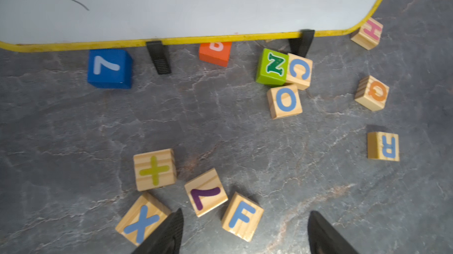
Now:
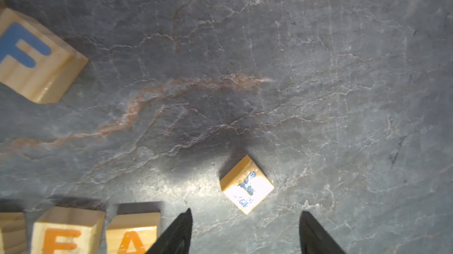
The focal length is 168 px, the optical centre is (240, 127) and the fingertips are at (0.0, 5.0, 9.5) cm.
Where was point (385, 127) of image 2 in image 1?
[439, 192]
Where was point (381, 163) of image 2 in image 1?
[450, 221]
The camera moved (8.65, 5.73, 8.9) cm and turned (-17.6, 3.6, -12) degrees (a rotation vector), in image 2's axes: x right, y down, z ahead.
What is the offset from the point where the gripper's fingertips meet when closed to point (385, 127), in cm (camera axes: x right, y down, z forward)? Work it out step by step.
In image 1: (439, 192)
Lens distortion: small, but non-square pixels can throw off triangulation
Depth by eye ≈ 16.5 cm
Right of the camera = (x - centre x) · depth / focal length = (385 - 240) · 16.5 / 168 = 14.2 cm
Down from the camera = (y - centre y) · depth / focal length = (127 - 127) · 16.5 / 168 = 0.0 cm
From the fingertips = (right, down, depth) - fingertips = (14.2, 0.0, 16.5) - (0.0, 5.0, 9.5) = (14.2, -5.0, 7.0) cm
Is that point where the fingertips would close? no
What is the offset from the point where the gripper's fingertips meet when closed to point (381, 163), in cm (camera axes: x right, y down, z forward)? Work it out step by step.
In image 1: (450, 221)
Lens distortion: small, but non-square pixels can throw off triangulation
Depth by eye ≈ 17.3 cm
Right of the camera ≈ 14.5 cm
Down from the camera ≈ 3.5 cm
From the fingertips = (right, down, depth) - fingertips = (14.5, 3.5, 17.3) - (0.0, 5.0, 9.5) = (14.5, -1.5, 7.8) cm
Is that point where the fingertips would close? no
